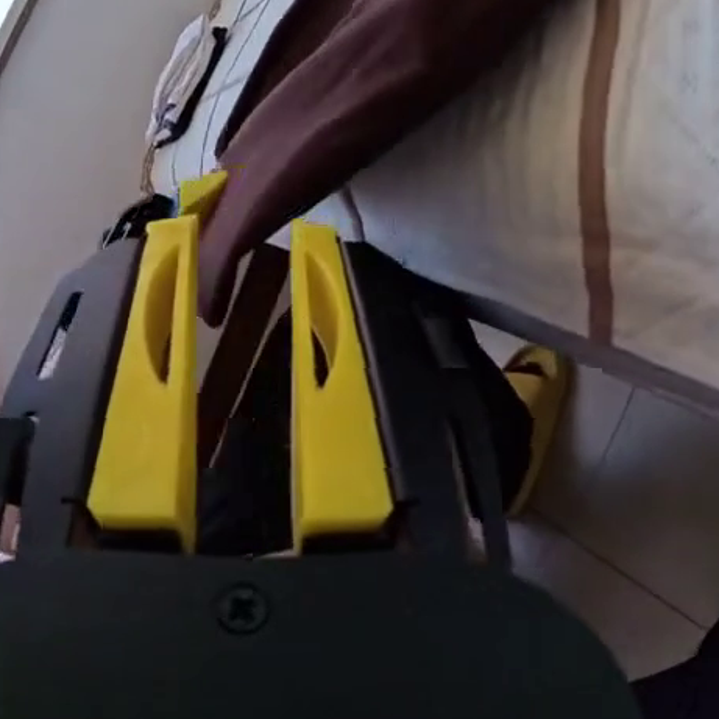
Along the viewing direction, how far away is the spot at column 601, row 318? (Unit: mm) Format: JSON -> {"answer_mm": 176}
Tell me by how much the spot at column 70, row 130 is farther from the camera than the spot at column 563, row 552. (Unit: mm) Format: JSON -> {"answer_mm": 280}
The spot at column 531, row 60 to the spot at column 644, row 351, how far? (Unit: mm) Format: JSON -> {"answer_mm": 126}
For the log: distance between the spot at column 601, row 318 and the spot at column 588, row 342? (Unit: mm) Format: JSON -> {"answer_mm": 18}
Is it the spot at column 161, row 16 or the spot at column 644, row 351 that's closer to the camera? Format: JSON -> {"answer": "spot at column 644, row 351"}
